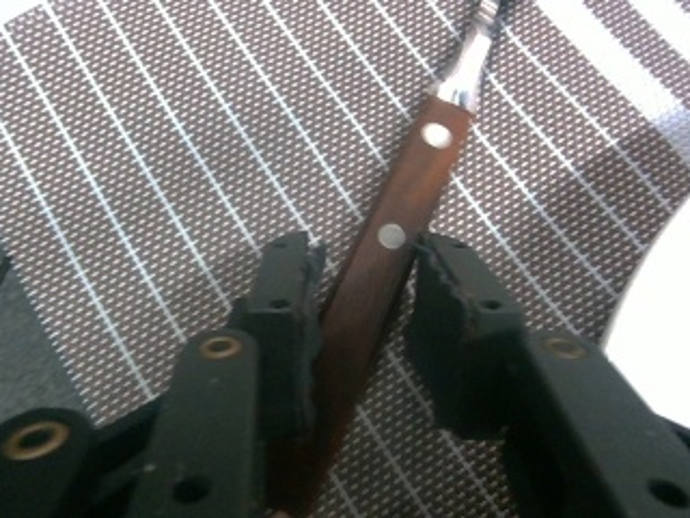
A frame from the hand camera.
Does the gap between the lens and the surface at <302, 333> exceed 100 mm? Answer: no
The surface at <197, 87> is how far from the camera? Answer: 116 mm
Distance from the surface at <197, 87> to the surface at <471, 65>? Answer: 70 mm
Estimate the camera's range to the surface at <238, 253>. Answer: 109 mm
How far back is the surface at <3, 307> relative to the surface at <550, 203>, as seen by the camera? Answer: 579 mm
